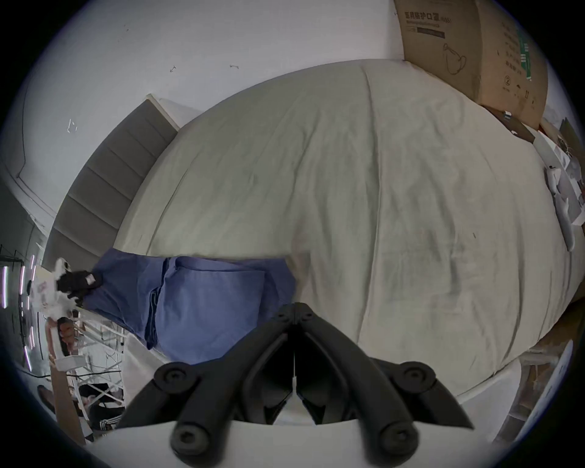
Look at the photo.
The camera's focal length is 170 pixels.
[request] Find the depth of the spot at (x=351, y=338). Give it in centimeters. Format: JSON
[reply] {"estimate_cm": 13.8}
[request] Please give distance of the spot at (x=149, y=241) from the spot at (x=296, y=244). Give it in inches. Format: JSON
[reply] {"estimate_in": 15.3}
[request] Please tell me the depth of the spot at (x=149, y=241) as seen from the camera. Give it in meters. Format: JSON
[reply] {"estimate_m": 0.338}
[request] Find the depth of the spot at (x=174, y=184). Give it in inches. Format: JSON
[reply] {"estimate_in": 16.4}
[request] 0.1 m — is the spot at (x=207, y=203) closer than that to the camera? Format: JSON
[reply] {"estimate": false}
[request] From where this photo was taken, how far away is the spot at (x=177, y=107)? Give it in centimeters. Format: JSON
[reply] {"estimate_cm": 77.5}
